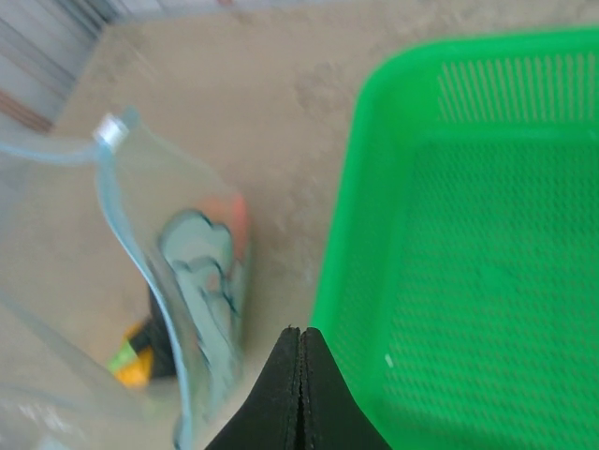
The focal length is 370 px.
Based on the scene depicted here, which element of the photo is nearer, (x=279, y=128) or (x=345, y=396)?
(x=345, y=396)

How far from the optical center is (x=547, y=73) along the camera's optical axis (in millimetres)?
305

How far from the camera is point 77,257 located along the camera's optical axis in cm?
51.2

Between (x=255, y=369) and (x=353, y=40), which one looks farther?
(x=353, y=40)

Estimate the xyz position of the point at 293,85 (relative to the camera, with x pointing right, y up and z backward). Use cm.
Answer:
(-0.5, 18.3, -49.3)

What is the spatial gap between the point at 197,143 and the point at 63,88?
1.317 feet

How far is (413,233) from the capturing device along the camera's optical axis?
1.200 feet

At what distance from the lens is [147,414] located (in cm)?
38.8

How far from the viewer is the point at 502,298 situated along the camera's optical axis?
320 millimetres

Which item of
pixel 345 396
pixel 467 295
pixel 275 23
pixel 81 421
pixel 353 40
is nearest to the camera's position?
pixel 345 396

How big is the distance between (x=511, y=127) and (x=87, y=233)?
1.798 ft

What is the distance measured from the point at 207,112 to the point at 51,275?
0.32 metres

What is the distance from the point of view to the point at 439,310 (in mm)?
333

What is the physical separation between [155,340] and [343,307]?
175mm

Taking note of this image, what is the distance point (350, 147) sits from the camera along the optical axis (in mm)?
315

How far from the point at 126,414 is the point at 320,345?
413 mm

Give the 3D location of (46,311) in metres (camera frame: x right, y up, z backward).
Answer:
(-0.341, -0.120, -0.496)

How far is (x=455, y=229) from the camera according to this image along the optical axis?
0.35 meters

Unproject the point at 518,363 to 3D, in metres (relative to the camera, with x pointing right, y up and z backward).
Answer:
(0.181, -0.115, -0.300)

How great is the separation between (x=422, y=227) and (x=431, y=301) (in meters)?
0.07

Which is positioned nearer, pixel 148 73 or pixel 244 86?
pixel 244 86

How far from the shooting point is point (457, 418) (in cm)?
30.1

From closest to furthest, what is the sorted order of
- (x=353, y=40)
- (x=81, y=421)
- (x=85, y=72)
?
(x=81, y=421)
(x=353, y=40)
(x=85, y=72)
